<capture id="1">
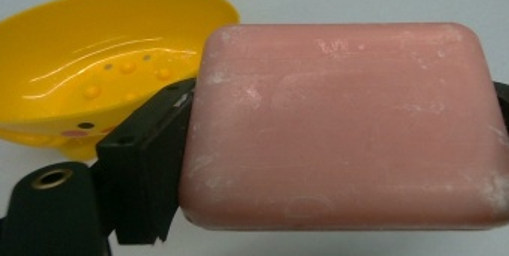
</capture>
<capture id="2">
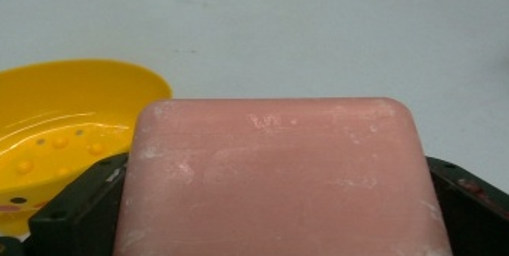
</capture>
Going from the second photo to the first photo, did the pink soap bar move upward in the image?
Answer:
yes
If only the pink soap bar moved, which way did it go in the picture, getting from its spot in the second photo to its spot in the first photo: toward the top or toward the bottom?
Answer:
toward the top
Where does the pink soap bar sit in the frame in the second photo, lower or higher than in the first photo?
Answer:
lower
